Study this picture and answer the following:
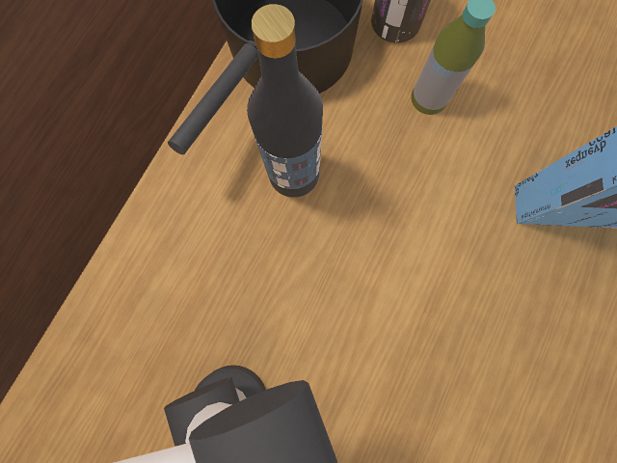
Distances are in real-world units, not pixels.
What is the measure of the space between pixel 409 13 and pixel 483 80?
158 mm

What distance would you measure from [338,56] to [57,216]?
0.748 metres

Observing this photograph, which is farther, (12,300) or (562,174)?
(12,300)

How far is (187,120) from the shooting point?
42.0cm

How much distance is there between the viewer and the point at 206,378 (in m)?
0.467

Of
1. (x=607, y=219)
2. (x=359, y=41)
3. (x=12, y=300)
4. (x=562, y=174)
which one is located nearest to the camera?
(x=562, y=174)

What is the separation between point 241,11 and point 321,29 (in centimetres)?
13.0

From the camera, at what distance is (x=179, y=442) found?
0.358m

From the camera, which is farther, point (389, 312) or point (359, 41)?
point (359, 41)

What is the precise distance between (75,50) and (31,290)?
571mm

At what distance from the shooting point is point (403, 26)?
1.805ft

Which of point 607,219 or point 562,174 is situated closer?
point 562,174

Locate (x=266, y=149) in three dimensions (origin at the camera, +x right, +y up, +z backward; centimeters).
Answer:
(-4.4, 8.7, -38.9)

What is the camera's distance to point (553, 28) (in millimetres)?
594

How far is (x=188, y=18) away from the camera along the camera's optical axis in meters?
0.968

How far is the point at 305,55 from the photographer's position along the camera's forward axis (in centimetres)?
47.1

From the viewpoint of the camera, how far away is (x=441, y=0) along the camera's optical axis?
1.987ft

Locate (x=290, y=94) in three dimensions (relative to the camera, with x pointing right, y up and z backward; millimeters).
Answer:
(-15, 118, -318)

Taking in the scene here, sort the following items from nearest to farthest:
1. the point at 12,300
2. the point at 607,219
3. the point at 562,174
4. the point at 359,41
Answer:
the point at 562,174
the point at 607,219
the point at 359,41
the point at 12,300

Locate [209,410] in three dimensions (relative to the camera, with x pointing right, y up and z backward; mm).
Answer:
(-89, -162, -335)

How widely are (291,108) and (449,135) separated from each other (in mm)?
327

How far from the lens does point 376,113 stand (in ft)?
1.867

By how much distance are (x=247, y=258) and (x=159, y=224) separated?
0.454 ft
